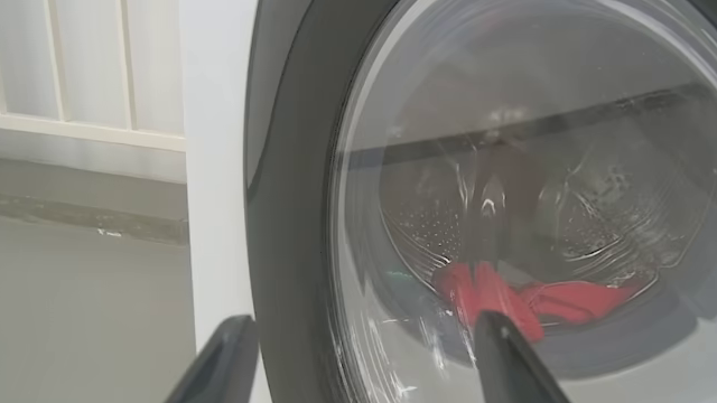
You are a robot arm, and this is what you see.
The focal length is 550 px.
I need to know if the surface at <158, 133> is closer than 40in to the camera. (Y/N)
N
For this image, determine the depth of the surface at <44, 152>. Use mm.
1563mm
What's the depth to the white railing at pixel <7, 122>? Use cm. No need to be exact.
146cm
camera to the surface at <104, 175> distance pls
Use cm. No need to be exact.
158cm
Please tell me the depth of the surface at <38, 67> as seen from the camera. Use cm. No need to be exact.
144cm
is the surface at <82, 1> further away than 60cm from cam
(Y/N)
Y
